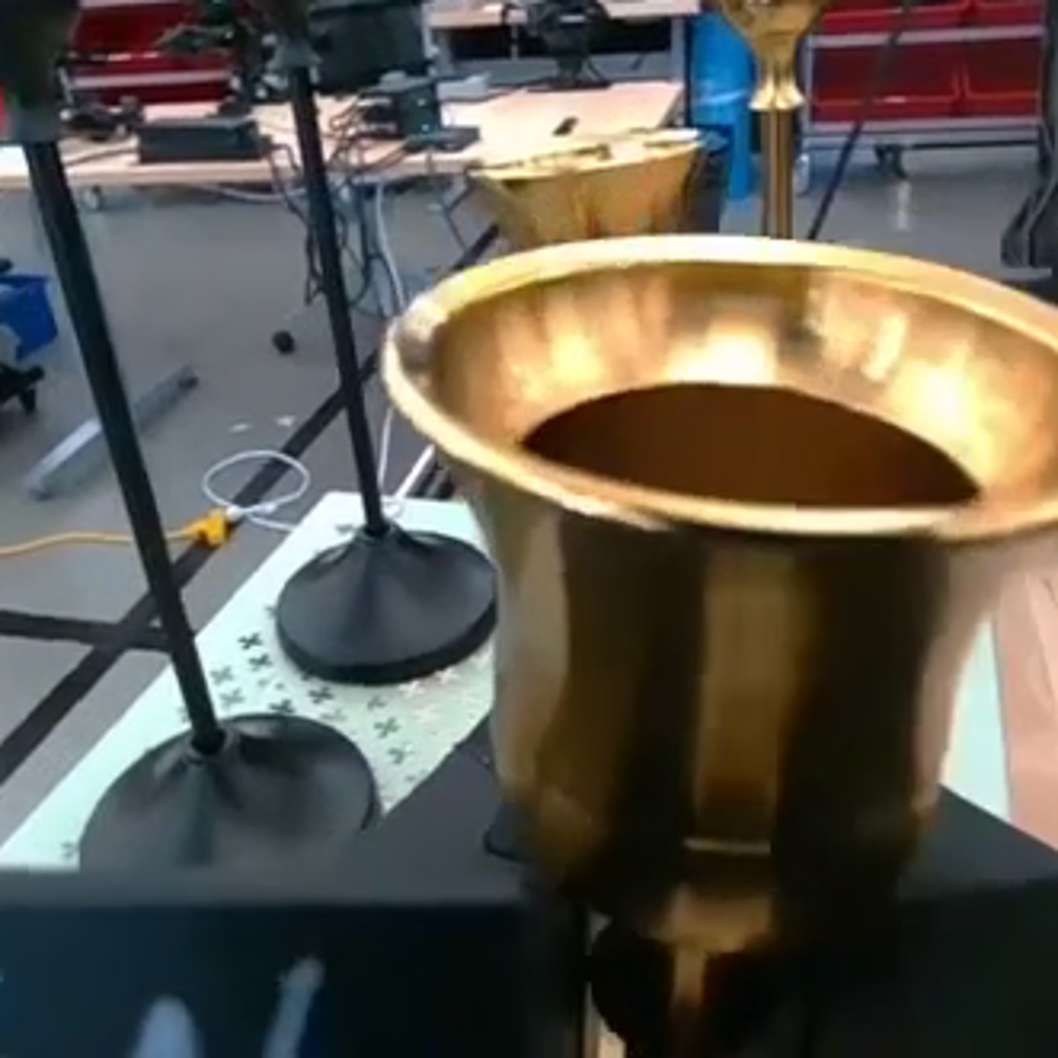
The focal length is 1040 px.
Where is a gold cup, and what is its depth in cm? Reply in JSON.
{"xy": [771, 433], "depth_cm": 9.0}
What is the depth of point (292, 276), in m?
3.814
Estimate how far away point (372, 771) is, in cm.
25.4
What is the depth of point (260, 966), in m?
0.036
